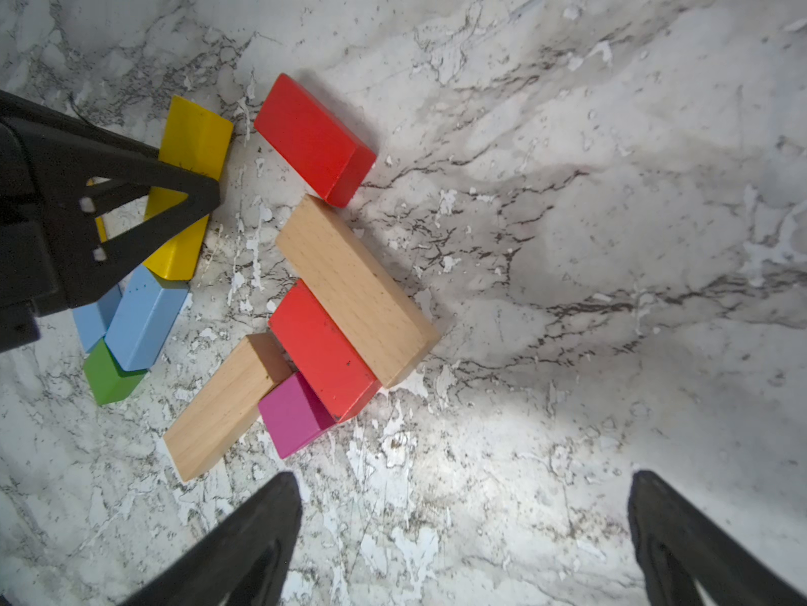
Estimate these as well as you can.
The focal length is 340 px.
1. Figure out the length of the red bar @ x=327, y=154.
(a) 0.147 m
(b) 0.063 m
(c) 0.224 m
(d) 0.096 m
b
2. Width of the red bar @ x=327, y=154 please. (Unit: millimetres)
30 mm
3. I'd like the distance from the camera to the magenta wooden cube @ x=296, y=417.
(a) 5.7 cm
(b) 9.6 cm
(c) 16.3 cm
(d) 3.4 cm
c
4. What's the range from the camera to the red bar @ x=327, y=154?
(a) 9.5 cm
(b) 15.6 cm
b
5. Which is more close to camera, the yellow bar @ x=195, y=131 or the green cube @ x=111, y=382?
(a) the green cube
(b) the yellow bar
b
